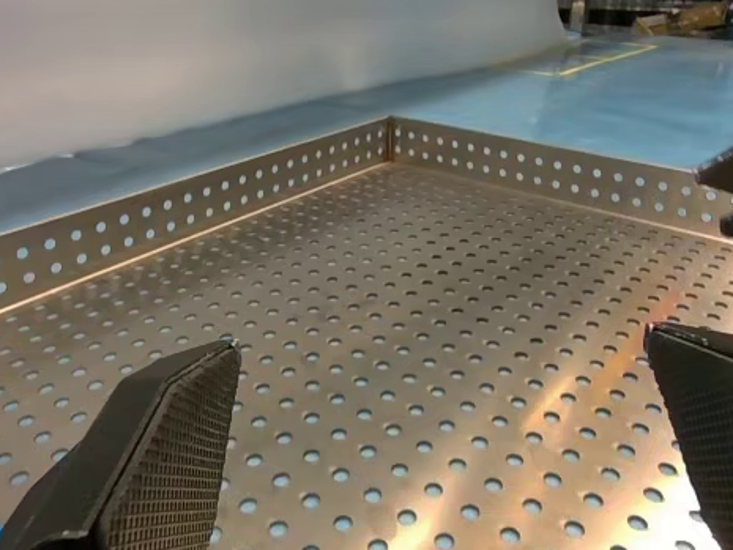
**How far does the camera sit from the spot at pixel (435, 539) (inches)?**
8.3 inches

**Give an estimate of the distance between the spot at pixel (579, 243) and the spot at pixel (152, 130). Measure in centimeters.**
40.7 centimeters

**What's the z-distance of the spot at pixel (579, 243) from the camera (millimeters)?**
401 millimeters

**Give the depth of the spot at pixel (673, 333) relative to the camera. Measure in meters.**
0.099 meters

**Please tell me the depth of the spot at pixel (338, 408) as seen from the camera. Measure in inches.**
10.5 inches

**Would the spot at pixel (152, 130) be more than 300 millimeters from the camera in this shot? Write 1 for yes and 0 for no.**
1

